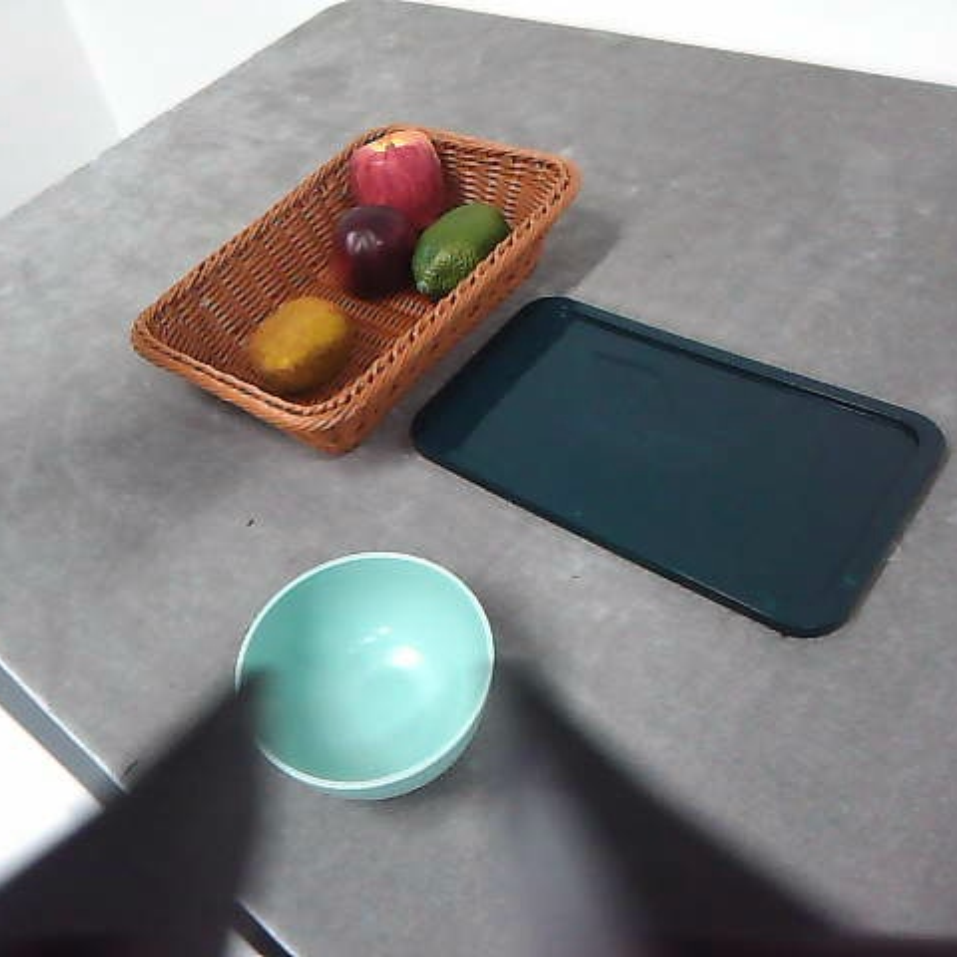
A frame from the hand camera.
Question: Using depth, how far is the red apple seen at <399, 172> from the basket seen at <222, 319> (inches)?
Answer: 6.4

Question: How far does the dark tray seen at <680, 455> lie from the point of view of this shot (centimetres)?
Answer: 51.5

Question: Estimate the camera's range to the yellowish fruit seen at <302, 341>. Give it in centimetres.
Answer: 56.1

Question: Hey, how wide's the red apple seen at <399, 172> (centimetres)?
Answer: 6.9

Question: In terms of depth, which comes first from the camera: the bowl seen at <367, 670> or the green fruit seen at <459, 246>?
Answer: bowl

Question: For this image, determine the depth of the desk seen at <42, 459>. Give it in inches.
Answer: 24.4

